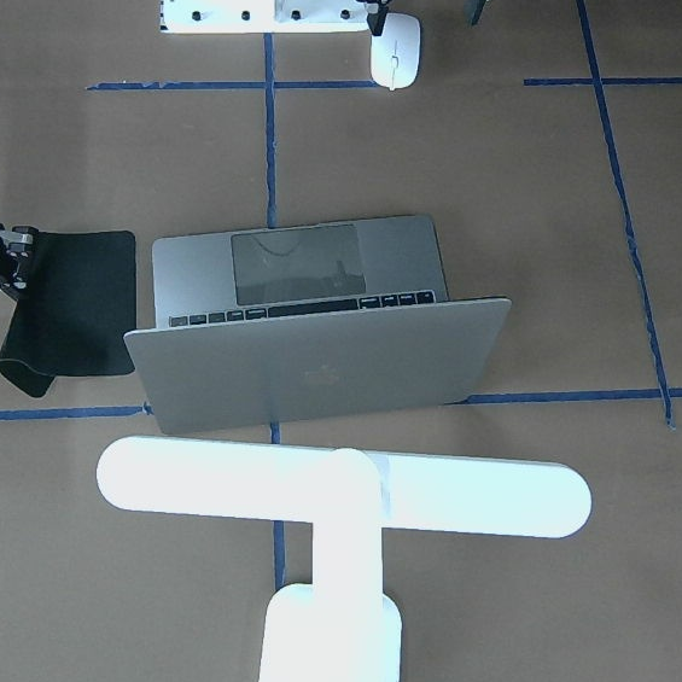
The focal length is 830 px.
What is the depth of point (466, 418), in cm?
84.1
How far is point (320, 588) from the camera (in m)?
0.432
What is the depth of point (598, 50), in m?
1.047
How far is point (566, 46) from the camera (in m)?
1.041
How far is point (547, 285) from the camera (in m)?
0.907
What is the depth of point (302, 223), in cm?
91.6
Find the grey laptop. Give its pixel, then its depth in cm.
(307, 326), 65.3 cm
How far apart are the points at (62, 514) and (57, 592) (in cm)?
6.9
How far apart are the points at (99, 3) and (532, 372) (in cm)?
69.1
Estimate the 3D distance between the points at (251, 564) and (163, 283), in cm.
30.3
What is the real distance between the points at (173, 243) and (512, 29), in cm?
51.5
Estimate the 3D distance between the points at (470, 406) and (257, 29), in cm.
52.6
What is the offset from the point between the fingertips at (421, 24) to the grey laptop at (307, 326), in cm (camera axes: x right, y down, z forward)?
-9.9, 26.5, -8.5
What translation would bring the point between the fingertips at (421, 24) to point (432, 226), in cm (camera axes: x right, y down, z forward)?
3.2, 16.1, 18.8
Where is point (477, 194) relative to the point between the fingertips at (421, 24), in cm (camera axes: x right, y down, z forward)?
8.7, 12.2, 21.7
